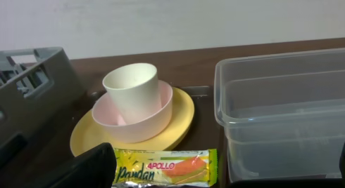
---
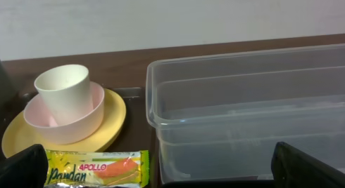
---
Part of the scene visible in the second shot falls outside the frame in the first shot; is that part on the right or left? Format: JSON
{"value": "right"}

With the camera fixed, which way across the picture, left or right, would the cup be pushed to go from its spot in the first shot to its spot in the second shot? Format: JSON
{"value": "left"}

